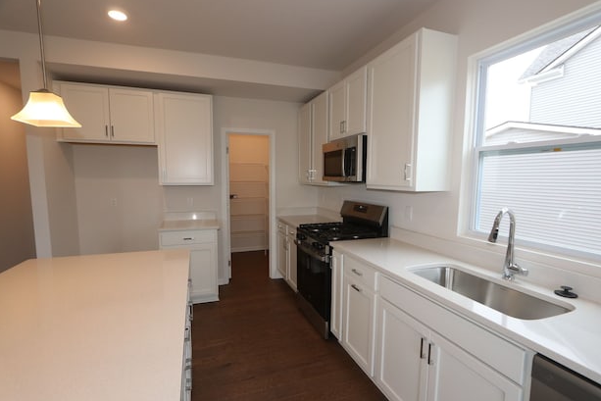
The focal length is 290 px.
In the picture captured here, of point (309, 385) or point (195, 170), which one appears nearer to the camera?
point (309, 385)

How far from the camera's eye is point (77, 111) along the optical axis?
9.89ft

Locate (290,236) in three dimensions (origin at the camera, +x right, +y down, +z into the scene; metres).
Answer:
(-0.12, 0.45, 3.57)

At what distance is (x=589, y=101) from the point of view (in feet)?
4.54

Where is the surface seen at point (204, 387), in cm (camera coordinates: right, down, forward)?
(-67, 132, 204)

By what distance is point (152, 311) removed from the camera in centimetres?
123

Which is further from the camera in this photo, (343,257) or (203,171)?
(203,171)

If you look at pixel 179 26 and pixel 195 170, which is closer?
pixel 179 26

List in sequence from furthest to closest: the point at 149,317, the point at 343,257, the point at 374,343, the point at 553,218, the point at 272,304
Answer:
the point at 272,304 > the point at 343,257 > the point at 374,343 > the point at 553,218 > the point at 149,317

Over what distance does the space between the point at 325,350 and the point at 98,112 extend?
10.7 ft

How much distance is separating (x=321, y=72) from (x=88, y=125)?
2605mm

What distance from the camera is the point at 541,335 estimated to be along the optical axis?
1.01m

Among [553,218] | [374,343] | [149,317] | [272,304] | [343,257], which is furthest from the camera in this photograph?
[272,304]

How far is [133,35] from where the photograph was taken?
2.68 m

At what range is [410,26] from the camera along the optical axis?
8.01ft

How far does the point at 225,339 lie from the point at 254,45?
280 cm

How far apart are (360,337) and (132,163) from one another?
3.41 metres

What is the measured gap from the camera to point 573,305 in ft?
4.13

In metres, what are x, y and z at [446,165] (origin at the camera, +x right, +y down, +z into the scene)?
(1.04, -0.25, 2.05)

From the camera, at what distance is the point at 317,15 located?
2315 mm

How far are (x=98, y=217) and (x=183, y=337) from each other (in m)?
3.36

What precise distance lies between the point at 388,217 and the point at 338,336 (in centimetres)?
115

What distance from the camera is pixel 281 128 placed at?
4.10 meters
